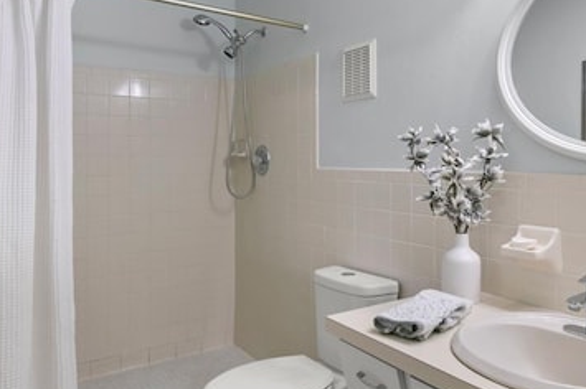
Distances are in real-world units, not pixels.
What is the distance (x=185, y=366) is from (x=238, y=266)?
0.61 meters

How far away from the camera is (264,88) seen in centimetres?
256

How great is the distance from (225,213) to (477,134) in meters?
1.88

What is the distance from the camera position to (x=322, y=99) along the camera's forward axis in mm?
2106

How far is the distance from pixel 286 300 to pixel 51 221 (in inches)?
45.4

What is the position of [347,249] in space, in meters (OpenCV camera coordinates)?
(0.23, 0.22, 1.98)

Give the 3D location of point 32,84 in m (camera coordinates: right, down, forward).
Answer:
(-0.93, -0.40, 1.72)

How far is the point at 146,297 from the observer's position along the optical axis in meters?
2.70

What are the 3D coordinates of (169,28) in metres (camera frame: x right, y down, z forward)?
(-0.70, -0.95, 2.66)

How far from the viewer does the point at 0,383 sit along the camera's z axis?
1.69 m

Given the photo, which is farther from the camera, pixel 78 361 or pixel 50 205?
pixel 78 361

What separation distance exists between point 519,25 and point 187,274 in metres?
2.19

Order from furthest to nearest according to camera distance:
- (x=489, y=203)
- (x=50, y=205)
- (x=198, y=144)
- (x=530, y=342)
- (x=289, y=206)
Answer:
(x=198, y=144) → (x=289, y=206) → (x=50, y=205) → (x=489, y=203) → (x=530, y=342)

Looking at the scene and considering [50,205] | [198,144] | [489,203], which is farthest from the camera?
[198,144]

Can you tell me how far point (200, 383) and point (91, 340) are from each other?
0.61m

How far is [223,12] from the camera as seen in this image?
2.04m

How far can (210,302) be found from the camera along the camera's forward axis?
2886mm

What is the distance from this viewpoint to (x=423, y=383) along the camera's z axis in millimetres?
1040

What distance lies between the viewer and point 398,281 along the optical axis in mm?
1724

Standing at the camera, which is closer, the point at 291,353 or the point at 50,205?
the point at 50,205

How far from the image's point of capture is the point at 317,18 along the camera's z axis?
6.95 ft

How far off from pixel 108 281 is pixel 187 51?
1.34m
